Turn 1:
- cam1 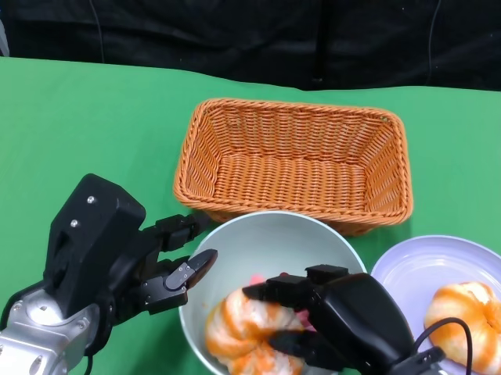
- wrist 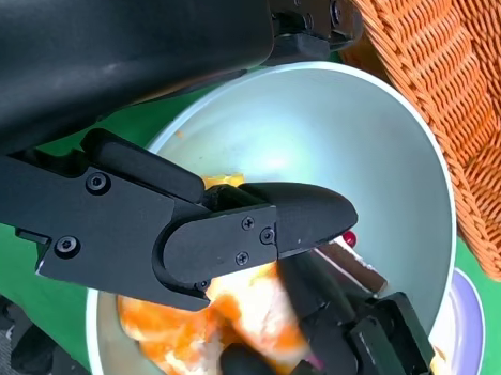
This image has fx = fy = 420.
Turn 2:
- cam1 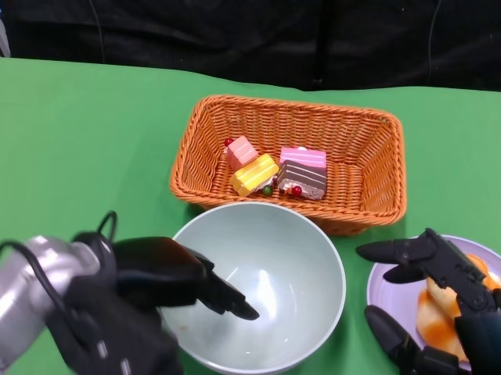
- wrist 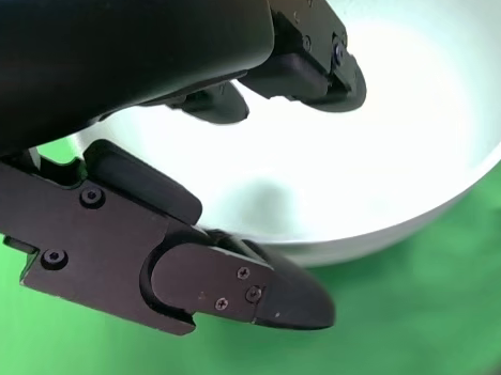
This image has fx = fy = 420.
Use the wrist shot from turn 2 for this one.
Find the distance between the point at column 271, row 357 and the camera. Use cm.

roughly 21.1 cm

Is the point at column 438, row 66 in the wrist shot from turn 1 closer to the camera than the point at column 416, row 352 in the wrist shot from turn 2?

no

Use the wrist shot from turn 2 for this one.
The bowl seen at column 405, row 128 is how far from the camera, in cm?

roughly 24.5 cm

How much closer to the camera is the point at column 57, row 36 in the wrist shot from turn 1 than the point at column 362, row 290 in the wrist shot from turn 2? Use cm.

16.4 cm

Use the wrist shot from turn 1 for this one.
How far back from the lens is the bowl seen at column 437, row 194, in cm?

roughly 22.4 cm

